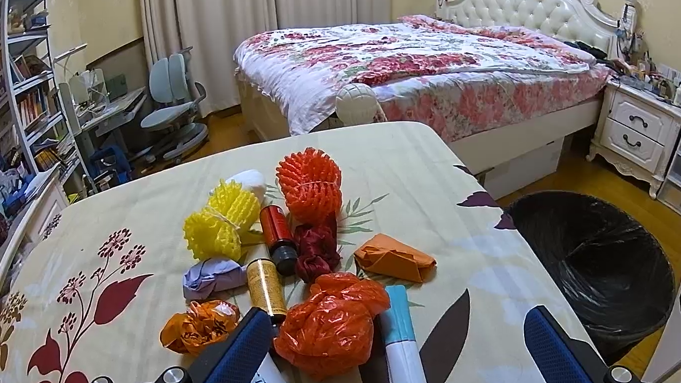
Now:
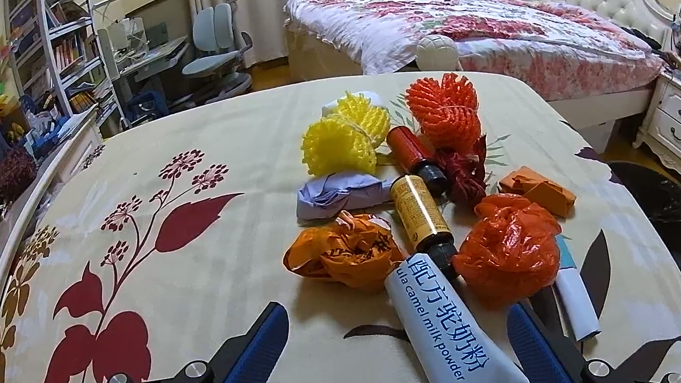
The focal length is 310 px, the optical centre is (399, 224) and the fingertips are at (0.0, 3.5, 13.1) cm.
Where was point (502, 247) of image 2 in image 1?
[301, 334]
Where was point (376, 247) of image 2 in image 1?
[214, 331]
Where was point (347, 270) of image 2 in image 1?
[196, 349]
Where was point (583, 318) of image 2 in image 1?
out of view
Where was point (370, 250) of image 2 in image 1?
[210, 334]
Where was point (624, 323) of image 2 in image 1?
out of view
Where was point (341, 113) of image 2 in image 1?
[210, 205]
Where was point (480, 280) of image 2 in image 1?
[292, 361]
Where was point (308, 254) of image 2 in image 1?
[173, 335]
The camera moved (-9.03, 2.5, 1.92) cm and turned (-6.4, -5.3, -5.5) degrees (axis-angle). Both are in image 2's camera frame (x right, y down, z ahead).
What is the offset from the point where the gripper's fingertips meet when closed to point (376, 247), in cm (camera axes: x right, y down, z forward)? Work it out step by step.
Same point in image 1: (214, 331)
Lens distortion: too large to triangulate
Estimated depth ≈ 15.3 cm
Right of the camera = (x − centre x) × depth ÷ focal length = (376 − 399) × 15.3 ÷ 310 = -1.1 cm
Down from the camera = (y − centre y) × depth ÷ focal length = (247 − 224) × 15.3 ÷ 310 = 1.1 cm
From the fingertips = (right, down, depth) − fingertips = (-1.1, 1.1, 15.3) − (0.0, 3.5, 13.1) = (-1.1, -2.4, 2.2) cm
Between the fingers? no
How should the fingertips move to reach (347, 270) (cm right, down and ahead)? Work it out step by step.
Same point in image 1: (196, 349)
Lens distortion: too large to triangulate
Estimated depth ≈ 14.6 cm
Right of the camera = (x − centre x) × depth ÷ focal length = (347 − 399) × 14.6 ÷ 310 = -2.4 cm
Down from the camera = (y − centre y) × depth ÷ focal length = (270 − 224) × 14.6 ÷ 310 = 2.2 cm
From the fingertips = (right, down, depth) − fingertips = (-2.4, 2.2, 14.6) − (0.0, 3.5, 13.1) = (-2.4, -1.3, 1.5) cm
Between the fingers? no
